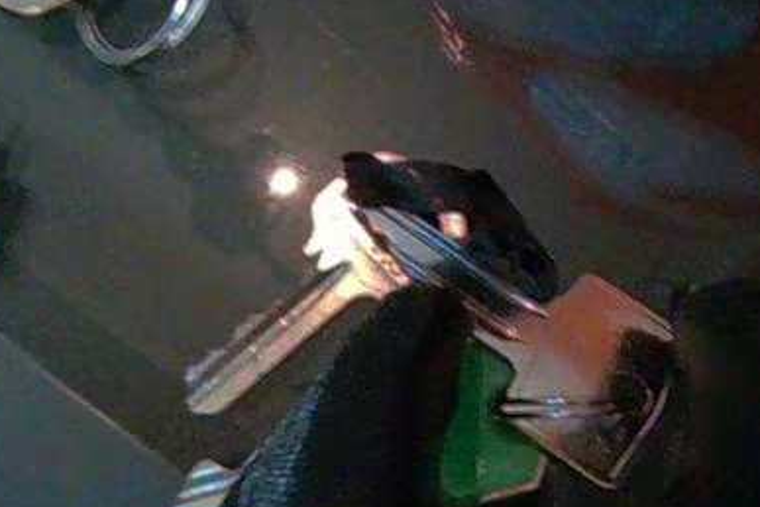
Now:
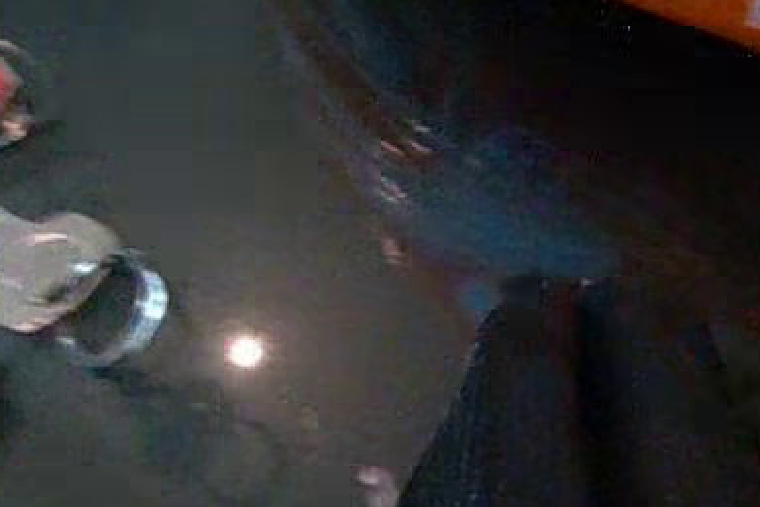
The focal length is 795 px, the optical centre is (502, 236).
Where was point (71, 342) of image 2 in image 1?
[90, 30]
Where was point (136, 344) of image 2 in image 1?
[176, 34]
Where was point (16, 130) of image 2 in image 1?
out of view
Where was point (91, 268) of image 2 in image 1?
out of view
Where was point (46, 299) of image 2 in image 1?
out of view
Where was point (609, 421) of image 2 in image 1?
on the gripper
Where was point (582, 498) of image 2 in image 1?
on the gripper
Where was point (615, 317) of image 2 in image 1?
on the gripper
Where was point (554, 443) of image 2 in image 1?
on the gripper
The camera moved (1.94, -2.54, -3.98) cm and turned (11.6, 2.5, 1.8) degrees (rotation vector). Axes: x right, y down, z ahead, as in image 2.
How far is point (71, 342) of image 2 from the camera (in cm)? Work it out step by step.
Match in image 1: (90, 30)
Lens distortion: small
Without the rotation = (90, 30) rotated by (-11.6, -2.5, -1.8) degrees = (54, 206)
Parallax in y = 206 - 342 = -136 px
Pixels from centre = 206 - 236 = -30 px
Depth = (focal length * move down - pixels from centre * move ahead) / parallax = (795 * (-2.54) - (-30) * (-3.98)) / (-136) = (-2019.3 - 119.4) / (-136) = -2138.7 / (-136) = 15.7 cm
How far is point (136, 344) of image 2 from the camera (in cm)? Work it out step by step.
Match in image 1: (176, 34)
Lens distortion: small
Without the rotation = (176, 34) rotated by (-11.6, -2.5, -1.8) degrees = (141, 208)
Parallax in y = 208 - 344 = -136 px
Pixels from centre = 208 - 236 = -28 px
Depth = (focal length * move down - pixels from centre * move ahead) / parallax = (795 * (-2.54) - (-28) * (-3.98)) / (-136) = (-2019.3 - 111.44) / (-136) = -2130.74 / (-136) = 15.7 cm
